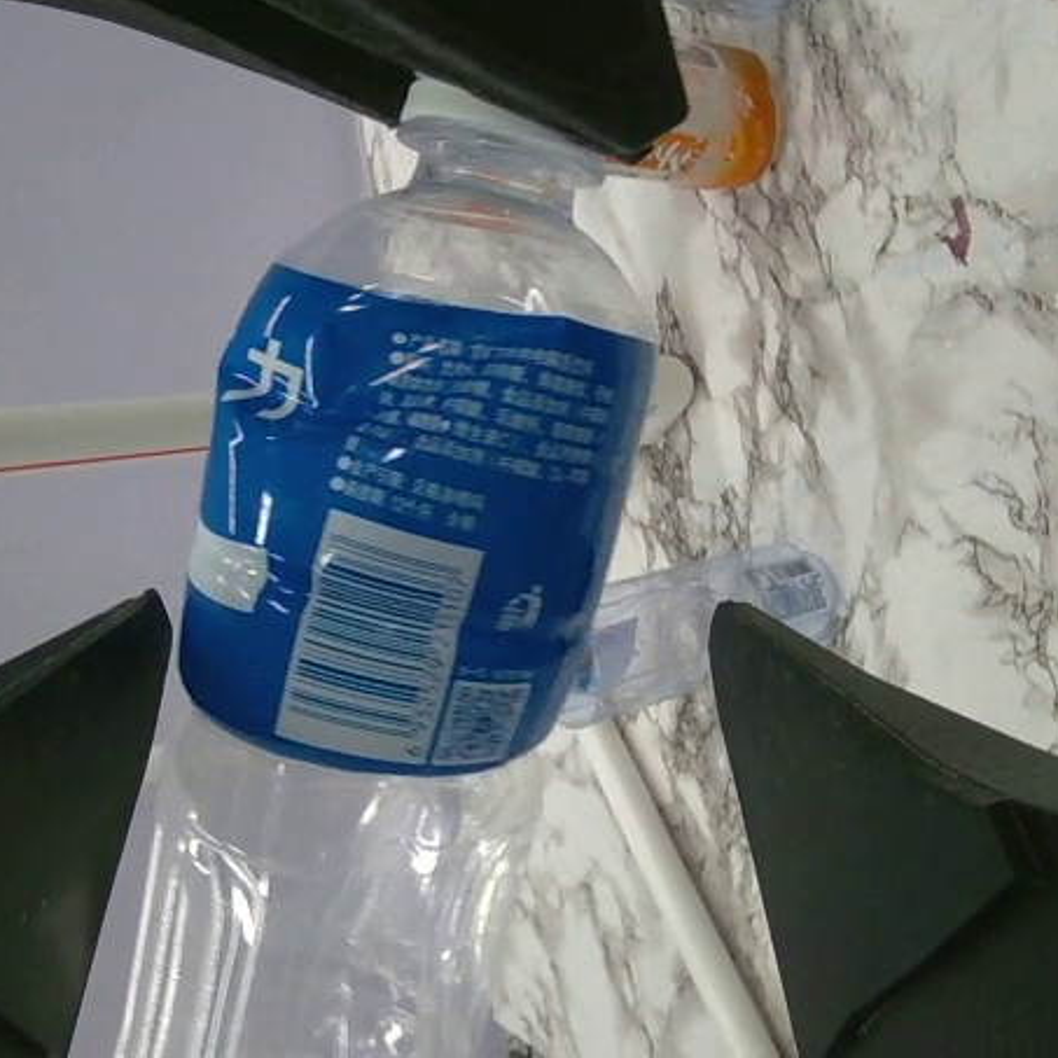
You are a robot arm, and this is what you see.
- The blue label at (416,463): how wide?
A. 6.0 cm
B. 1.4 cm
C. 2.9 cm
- A
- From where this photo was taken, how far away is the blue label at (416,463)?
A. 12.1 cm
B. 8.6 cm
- A
